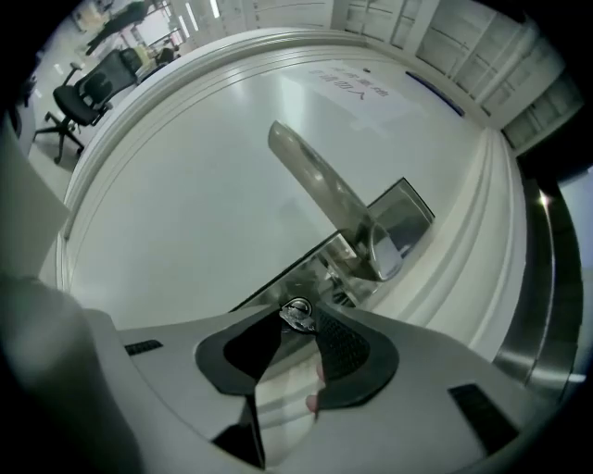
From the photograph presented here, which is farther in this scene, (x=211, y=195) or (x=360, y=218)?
(x=211, y=195)

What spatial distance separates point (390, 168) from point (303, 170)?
14.9cm

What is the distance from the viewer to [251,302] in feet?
0.406

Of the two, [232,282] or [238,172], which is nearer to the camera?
[232,282]

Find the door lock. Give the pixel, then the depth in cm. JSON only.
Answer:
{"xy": [408, 210], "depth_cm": 14.0}

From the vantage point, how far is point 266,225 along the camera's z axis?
0.146 m

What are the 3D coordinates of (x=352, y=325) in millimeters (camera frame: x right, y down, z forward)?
(32, 54, 72)

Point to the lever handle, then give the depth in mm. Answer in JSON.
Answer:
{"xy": [311, 171], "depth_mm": 84}

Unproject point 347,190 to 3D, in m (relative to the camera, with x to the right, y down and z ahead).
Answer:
(0.029, -0.027, 0.078)

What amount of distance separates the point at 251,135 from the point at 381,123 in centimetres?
21.3

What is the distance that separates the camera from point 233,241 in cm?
14.3

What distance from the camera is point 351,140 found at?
6.67 inches

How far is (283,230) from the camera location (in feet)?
0.472

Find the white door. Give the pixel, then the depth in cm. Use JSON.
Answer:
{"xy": [203, 212], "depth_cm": 15.1}

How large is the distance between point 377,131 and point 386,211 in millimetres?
143

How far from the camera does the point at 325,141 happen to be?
0.169 meters

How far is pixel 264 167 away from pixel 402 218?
175mm

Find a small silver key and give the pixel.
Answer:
(296, 313)

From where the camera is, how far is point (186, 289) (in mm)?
132

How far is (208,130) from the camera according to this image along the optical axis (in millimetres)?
185

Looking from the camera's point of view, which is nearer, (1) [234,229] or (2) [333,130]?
(1) [234,229]
